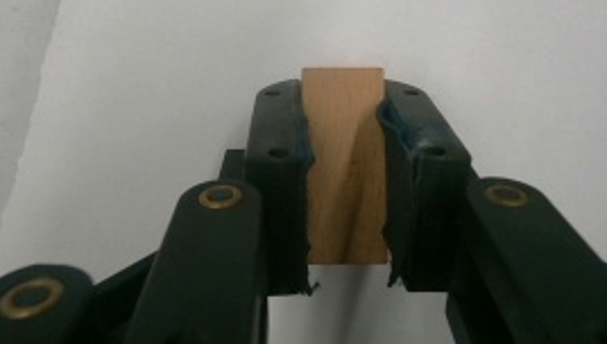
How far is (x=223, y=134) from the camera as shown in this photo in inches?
4.29

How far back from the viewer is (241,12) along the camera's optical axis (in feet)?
0.364

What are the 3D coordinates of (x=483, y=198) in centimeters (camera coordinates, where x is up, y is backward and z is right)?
(-0.4, -7.6, 2.8)

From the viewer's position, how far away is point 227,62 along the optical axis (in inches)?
4.33

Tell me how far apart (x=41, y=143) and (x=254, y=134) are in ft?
0.181

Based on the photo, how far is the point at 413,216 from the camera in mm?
82

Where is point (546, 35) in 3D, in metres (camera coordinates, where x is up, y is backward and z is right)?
(0.032, -0.111, 0.056)

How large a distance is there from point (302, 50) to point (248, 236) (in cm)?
5.6

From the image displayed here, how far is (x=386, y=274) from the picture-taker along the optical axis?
0.107 meters

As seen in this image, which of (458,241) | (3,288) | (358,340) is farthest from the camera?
(358,340)

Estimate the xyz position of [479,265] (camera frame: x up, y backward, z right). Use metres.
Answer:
(-0.014, -0.072, 0.026)

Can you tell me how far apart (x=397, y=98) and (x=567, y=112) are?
0.146 feet

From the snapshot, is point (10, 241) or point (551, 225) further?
point (10, 241)

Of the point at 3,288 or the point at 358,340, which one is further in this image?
the point at 358,340

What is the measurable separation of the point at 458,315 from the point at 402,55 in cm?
5.8

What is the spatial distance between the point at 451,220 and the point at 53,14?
97mm

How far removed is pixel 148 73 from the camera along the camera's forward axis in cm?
11.0

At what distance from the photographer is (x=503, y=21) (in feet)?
0.364

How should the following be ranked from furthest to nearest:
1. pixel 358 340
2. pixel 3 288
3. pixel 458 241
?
pixel 358 340 → pixel 458 241 → pixel 3 288

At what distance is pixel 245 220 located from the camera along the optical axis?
0.071m

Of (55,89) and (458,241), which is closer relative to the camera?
(458,241)

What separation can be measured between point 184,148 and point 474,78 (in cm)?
6.7

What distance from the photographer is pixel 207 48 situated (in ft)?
0.362
